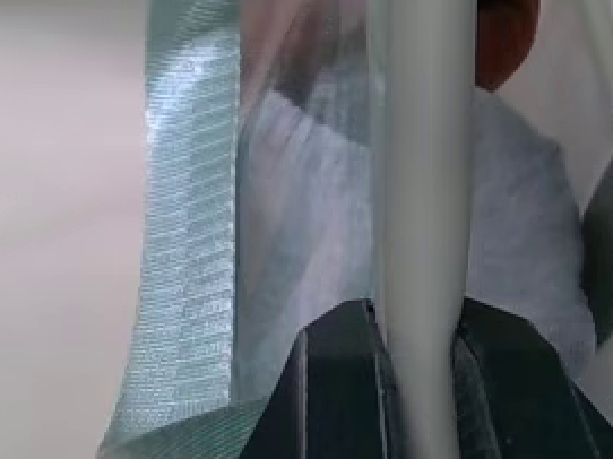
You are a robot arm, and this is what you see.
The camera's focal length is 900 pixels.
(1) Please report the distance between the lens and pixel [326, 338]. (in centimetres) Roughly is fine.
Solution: 8 centimetres.
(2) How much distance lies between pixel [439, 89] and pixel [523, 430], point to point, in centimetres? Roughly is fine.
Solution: 3 centimetres.
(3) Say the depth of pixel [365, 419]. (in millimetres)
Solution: 68 millimetres.
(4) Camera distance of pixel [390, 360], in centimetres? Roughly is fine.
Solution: 8 centimetres.
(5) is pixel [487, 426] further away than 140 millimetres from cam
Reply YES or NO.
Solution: NO.
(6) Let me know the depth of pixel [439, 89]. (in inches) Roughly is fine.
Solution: 3 inches.
